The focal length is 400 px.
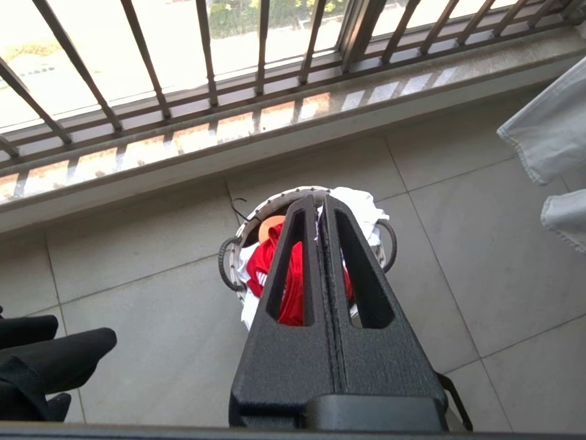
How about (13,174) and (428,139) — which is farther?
(428,139)

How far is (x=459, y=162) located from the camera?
152.3cm

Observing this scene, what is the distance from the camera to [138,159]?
1095 millimetres

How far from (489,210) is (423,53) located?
62.7 cm

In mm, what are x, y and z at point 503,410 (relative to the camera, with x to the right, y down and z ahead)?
(685, 621, 1296)

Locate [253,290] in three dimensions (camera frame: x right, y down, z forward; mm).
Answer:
(-95, 167, 930)

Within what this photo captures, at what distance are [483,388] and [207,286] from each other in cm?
96.9

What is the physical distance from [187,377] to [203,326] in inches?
6.40

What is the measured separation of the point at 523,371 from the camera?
1339 mm

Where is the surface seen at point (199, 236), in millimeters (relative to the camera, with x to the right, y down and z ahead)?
(-320, 58, 1341)

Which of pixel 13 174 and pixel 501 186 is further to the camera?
pixel 501 186

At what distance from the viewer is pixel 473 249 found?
1433 millimetres

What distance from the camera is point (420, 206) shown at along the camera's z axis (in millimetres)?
1456

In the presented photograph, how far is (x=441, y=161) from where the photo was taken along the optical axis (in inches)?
59.70

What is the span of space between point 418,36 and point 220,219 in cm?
84.7

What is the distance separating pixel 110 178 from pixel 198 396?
70.3 cm

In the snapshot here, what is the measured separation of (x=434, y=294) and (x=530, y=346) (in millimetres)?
371

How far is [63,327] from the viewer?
121.1 cm

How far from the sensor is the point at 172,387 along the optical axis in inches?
47.25

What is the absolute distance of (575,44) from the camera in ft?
4.550
